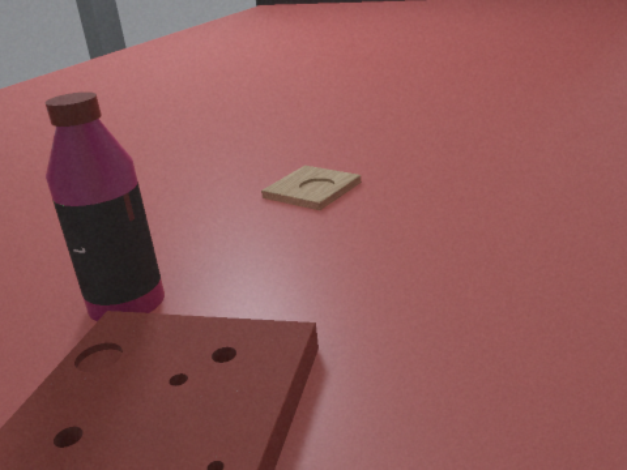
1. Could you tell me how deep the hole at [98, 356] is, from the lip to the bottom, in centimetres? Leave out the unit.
0.5
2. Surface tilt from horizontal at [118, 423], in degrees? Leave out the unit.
0
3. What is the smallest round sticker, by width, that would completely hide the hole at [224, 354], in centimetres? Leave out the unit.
1.4
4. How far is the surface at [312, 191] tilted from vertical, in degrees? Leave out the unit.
84
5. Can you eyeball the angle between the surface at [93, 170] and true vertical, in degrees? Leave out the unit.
25
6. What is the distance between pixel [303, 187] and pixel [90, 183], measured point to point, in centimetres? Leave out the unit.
25.0
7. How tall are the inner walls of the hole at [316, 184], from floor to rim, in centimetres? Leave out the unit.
0.3
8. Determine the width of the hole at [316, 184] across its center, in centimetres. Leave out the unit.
3.4
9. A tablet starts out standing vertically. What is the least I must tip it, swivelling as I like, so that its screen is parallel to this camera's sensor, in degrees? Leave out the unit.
27
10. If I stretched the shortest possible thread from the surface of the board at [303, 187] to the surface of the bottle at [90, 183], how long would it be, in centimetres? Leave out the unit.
15.8
